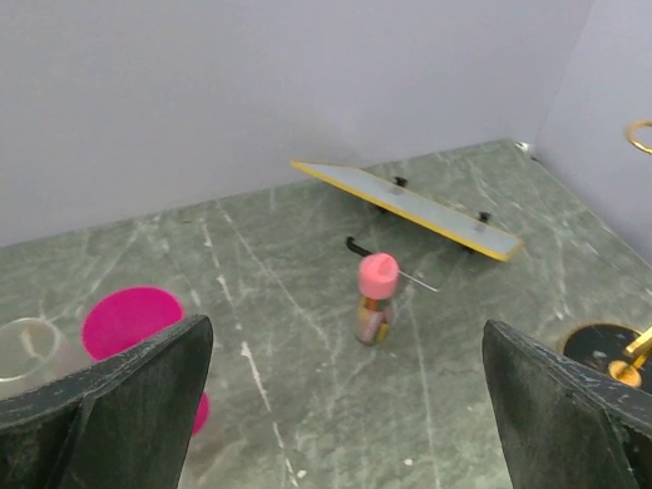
> What's the range from the camera to the point at (384, 361)?
I'd estimate 582 millimeters.
> What's the range from the camera to the point at (181, 102)?
I'd estimate 656 millimeters.
> What's the range from the camera to the point at (400, 188)?
I'd estimate 773 millimeters.
> What's the range from the camera to the point at (267, 29)?
I'd estimate 632 millimeters.
> What's the range from the camera to the point at (275, 49)?
I'd estimate 653 millimeters.
> What's the range from the camera to the point at (314, 319)?
I'd estimate 624 millimeters.
> What is the depth value of the point at (510, 230)?
Depth: 755 millimeters.
> The point at (267, 29) is how far from the point at (510, 230)?
Approximately 455 millimeters.
